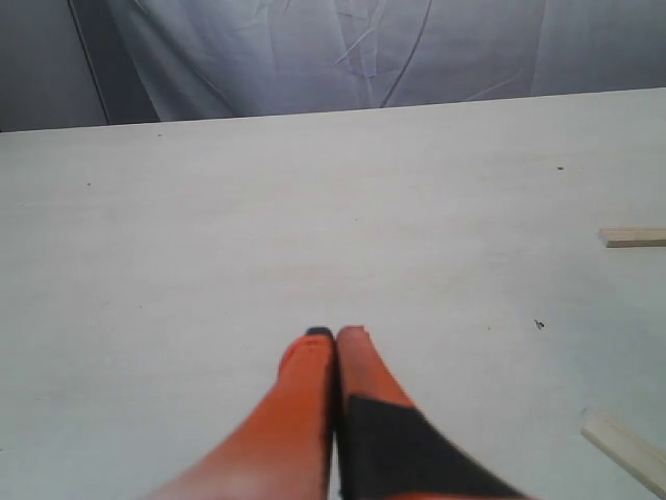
For alignment with the wooden stick at pixel (632, 453), is a left correction of the hand required? (Y/N)
N.
Quick one: in the hand's frame, is the wooden stick at pixel (632, 453) up or down from the tool line, and how far (cm)? A rough figure will do. Positive means up.
-13
How far back from the lens is the wooden stick at pixel (632, 453) (cm)? A rough figure will do.
27
